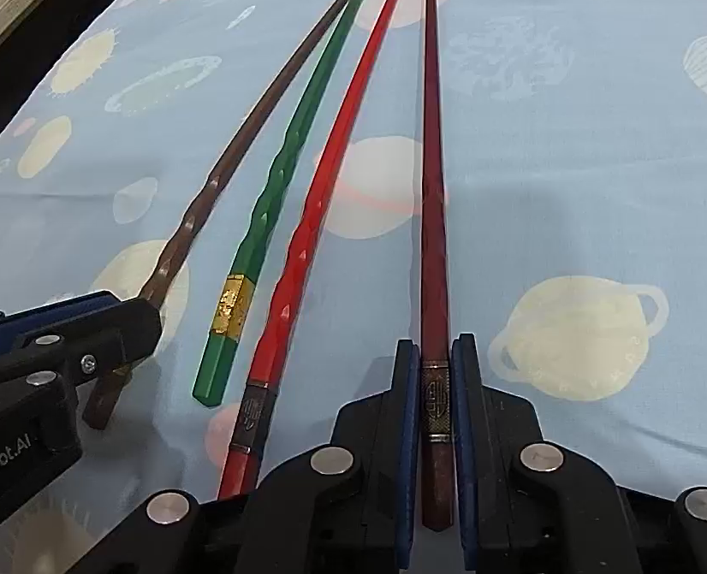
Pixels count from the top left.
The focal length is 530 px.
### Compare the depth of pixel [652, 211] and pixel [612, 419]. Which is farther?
pixel [652, 211]

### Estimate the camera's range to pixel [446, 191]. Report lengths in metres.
0.158 meters

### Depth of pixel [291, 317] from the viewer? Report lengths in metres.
0.152 meters

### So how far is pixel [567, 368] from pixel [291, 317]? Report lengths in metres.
0.077 meters

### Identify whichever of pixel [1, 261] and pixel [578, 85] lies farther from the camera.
pixel [1, 261]

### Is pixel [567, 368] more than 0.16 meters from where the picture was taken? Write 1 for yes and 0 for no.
0

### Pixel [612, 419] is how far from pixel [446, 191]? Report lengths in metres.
0.084 meters

